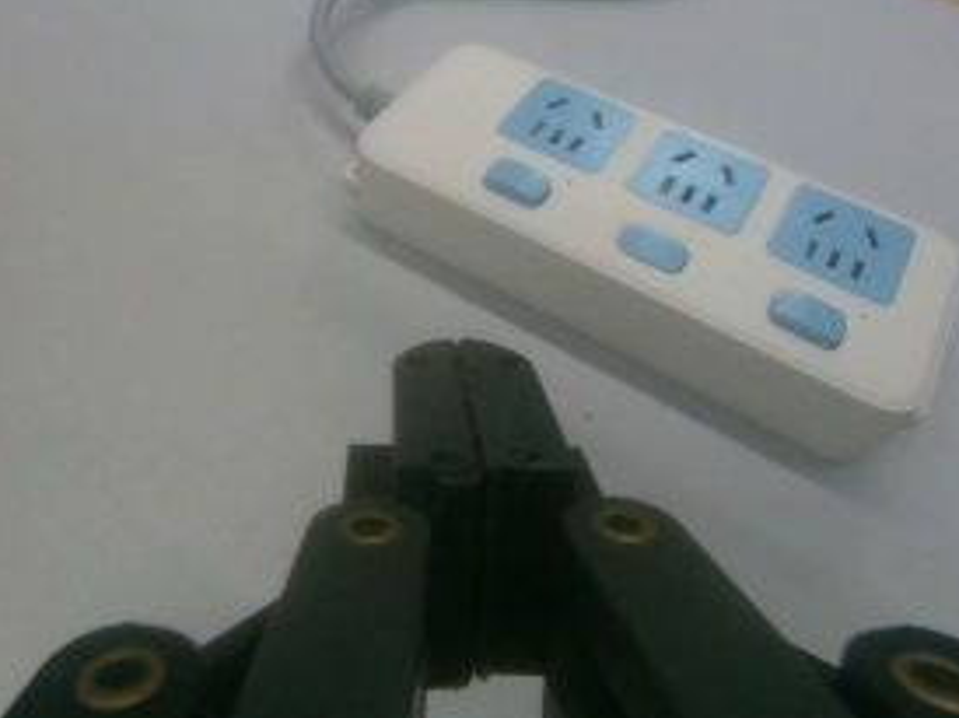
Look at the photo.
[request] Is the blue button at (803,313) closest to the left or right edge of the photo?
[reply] right
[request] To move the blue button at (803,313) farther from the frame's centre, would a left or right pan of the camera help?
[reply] left
